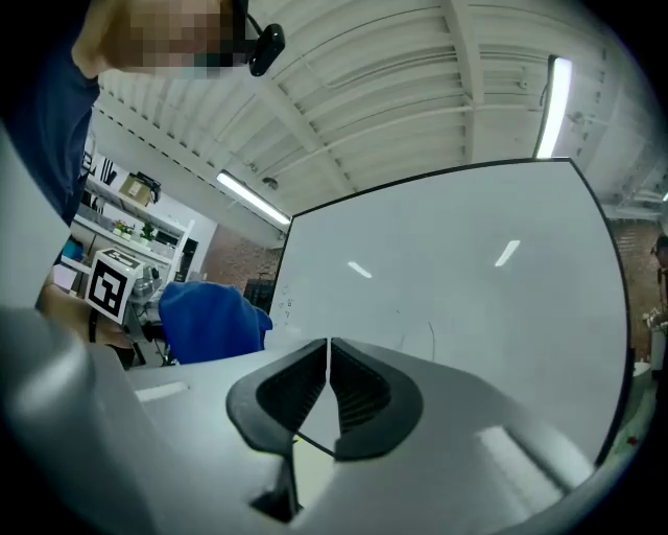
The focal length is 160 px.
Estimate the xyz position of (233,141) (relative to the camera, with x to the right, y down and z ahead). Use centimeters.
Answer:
(-115.9, -145.0, 145.1)

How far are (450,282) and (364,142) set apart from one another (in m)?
1.749

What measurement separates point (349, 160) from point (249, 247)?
3.063 metres

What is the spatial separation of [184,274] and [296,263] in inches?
206.47

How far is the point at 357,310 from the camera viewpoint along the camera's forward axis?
0.429m

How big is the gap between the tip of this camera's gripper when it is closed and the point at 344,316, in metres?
0.356

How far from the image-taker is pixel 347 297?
1.527 ft

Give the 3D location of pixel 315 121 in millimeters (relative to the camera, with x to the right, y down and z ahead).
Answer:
(-140, -1402, 1271)

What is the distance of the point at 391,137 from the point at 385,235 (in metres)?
1.566

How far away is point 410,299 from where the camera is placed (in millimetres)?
363

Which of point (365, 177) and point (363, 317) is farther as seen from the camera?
point (365, 177)

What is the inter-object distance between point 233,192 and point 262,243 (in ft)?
4.130

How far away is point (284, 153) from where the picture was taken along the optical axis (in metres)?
1.624

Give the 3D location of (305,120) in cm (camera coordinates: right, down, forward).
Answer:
(-24.5, -141.4, 126.1)

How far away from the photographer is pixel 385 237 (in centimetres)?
46.8

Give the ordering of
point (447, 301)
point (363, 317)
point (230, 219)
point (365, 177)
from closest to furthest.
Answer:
point (447, 301) < point (363, 317) < point (365, 177) < point (230, 219)

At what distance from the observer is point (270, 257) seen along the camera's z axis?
10.428 ft

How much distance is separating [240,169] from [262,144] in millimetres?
564

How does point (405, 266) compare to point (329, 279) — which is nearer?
point (405, 266)

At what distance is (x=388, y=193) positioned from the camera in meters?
0.523

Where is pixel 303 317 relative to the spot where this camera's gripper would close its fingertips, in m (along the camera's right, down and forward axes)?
(-0.085, 0.135, 0.417)

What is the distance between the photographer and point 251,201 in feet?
5.744

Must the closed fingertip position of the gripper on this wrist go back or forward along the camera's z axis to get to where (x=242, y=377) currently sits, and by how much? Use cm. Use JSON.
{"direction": "back", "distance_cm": 5.2}

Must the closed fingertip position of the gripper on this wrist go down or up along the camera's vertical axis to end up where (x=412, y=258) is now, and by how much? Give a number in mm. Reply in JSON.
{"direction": "up", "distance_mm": 63}

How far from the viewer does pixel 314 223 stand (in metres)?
0.678

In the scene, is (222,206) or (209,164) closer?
(209,164)

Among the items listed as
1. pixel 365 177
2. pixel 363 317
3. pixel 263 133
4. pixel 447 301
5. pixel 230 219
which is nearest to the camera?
pixel 447 301
